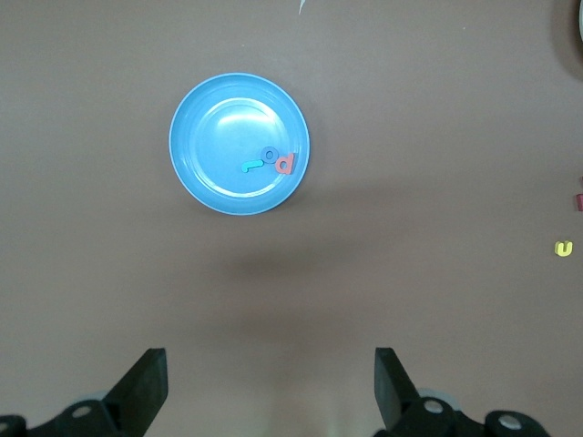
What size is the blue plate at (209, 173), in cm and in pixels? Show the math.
Physical size ≈ 19.9 cm
Edge pixels: (239, 73), (239, 215)
Size in pixels = 215 − 73 = 142 px
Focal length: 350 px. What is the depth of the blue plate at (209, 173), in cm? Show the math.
Distance from the camera = focal length × physical size ÷ size in pixels = 350 × 19.9 ÷ 142 = 49.0 cm
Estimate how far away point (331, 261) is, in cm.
57.1
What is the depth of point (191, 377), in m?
0.619
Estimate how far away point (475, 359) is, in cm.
62.4
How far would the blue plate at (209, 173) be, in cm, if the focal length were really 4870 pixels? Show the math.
Distance from the camera = focal length × physical size ÷ size in pixels = 4870 × 19.9 ÷ 142 = 682.5 cm
